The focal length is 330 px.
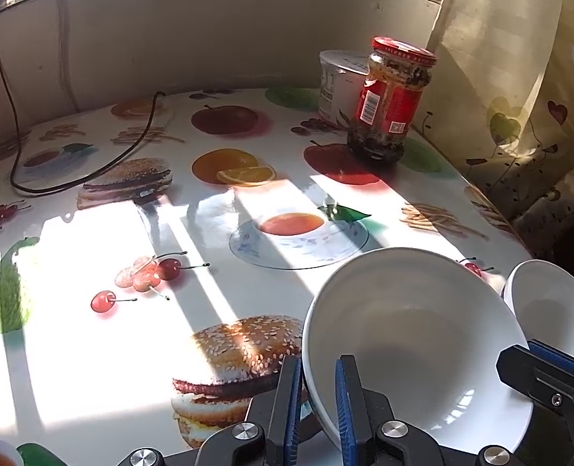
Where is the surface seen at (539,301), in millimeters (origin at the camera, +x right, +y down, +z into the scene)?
(180, 43, 182)

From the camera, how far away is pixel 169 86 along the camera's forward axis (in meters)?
0.44

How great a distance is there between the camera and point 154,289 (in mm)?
207

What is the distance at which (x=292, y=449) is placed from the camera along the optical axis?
7.0cm

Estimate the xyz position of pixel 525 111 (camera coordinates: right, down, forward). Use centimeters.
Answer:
(33.5, -19.2, 36.6)

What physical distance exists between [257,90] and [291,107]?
0.245 ft

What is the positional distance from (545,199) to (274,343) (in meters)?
0.51

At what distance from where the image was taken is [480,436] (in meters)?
0.11

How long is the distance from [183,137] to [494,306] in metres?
0.34

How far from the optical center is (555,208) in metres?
0.42

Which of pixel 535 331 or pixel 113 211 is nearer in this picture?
pixel 535 331

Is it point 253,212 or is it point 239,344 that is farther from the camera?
point 253,212

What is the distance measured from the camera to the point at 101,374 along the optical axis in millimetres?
161

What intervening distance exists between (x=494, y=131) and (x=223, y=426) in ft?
1.66

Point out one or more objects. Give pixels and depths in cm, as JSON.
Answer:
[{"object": "red-lidded jar", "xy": [386, 98], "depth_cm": 29.9}, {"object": "white tub", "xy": [335, 87], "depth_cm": 36.9}]

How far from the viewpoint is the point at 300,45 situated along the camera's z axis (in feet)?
1.52

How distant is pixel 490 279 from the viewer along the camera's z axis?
250mm

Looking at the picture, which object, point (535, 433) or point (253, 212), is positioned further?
point (253, 212)
